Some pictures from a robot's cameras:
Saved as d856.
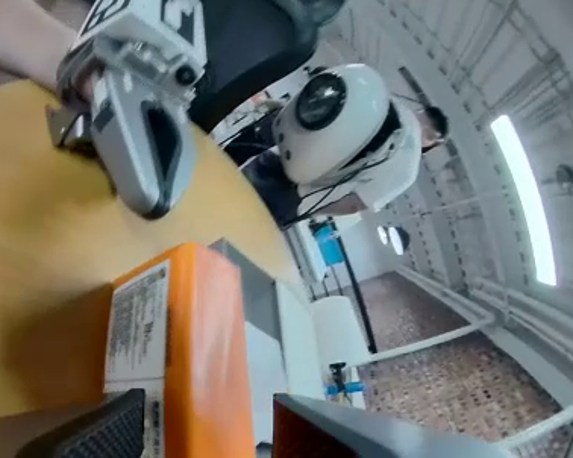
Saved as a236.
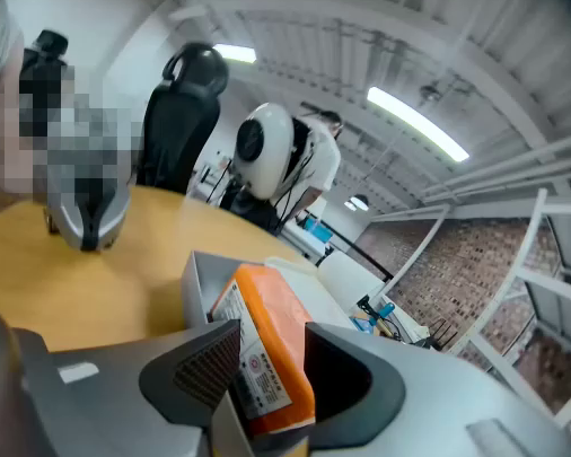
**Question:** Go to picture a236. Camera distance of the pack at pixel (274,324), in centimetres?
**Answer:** 13.1

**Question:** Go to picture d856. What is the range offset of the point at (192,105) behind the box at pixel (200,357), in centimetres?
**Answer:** 41.7

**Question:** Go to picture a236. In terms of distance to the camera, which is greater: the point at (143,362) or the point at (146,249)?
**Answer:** point at (146,249)

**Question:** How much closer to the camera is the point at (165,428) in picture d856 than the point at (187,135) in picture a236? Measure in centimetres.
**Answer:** 34.1

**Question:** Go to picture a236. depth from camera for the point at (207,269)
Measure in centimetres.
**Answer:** 23.2

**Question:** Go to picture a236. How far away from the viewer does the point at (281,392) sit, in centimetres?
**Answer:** 9.1

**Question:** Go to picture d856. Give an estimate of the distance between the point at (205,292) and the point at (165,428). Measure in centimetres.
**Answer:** 7.5

